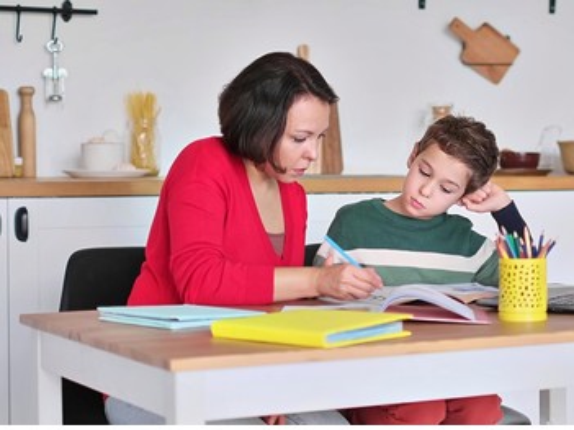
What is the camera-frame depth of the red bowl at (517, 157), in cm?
627.4
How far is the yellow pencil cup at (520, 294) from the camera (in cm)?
309.4
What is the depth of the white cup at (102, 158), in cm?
560.2
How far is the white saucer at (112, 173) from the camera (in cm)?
547.7
